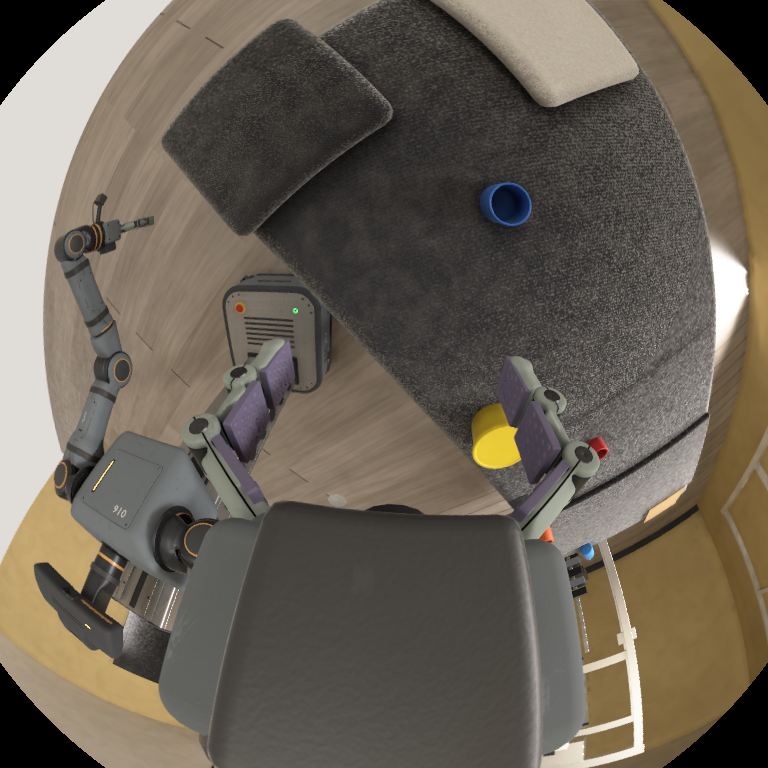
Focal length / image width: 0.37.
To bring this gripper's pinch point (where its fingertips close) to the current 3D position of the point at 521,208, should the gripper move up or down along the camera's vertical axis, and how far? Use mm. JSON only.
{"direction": "up", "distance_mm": 243}

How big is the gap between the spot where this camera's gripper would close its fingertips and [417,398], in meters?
0.435

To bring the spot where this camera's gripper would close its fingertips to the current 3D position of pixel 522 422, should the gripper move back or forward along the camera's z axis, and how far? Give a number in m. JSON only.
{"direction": "back", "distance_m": 0.030}

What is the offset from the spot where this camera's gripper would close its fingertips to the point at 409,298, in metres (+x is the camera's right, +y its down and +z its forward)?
(0.035, -0.128, 0.306)

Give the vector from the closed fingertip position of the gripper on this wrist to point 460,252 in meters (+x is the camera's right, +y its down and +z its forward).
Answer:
(0.110, -0.191, 0.255)

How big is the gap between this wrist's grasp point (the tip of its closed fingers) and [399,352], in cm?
36.8

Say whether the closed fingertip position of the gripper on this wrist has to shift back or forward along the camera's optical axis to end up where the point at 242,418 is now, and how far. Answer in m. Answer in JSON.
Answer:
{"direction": "back", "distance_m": 0.045}

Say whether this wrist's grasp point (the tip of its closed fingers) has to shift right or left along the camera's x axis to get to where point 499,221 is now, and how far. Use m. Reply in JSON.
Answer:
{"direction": "right", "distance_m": 0.148}

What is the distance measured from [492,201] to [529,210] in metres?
0.063

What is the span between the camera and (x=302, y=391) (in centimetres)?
117.6

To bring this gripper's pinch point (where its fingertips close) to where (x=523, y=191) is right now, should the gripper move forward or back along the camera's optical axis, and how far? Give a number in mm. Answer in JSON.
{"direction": "forward", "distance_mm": 149}

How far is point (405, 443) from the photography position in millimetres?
1667

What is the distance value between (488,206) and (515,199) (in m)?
0.071

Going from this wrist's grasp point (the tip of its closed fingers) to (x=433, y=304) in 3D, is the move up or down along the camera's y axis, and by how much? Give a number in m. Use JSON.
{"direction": "up", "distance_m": 0.120}

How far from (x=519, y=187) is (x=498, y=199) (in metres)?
0.053

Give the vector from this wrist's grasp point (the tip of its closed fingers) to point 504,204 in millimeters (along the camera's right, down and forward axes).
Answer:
(172, -257, 200)

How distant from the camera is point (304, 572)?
23 millimetres

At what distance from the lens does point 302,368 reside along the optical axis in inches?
43.61

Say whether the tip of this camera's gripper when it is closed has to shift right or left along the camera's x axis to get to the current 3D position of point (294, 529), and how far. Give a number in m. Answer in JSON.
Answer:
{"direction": "left", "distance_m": 0.016}

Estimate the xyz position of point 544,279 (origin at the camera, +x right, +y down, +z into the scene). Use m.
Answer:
(0.266, -0.173, 0.402)
